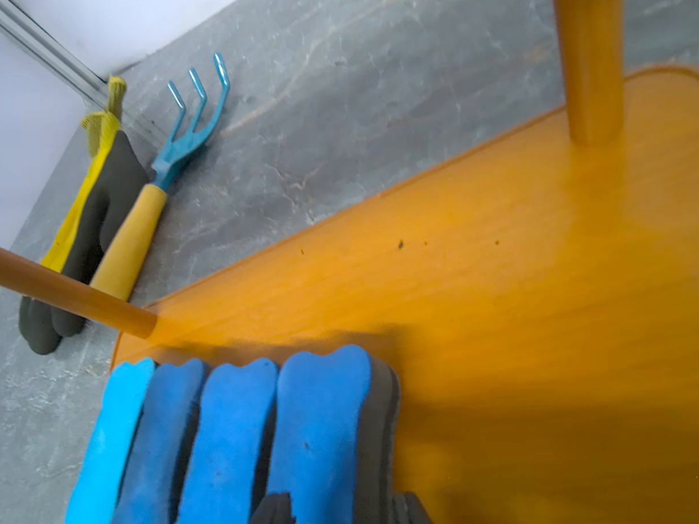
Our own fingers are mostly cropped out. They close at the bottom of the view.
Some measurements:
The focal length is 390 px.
the blue eraser seen at <94, 498> left/right of gripper: left
the blue eraser seen at <94, 498> offset from the gripper tips along pointing direction (centimetres): 4
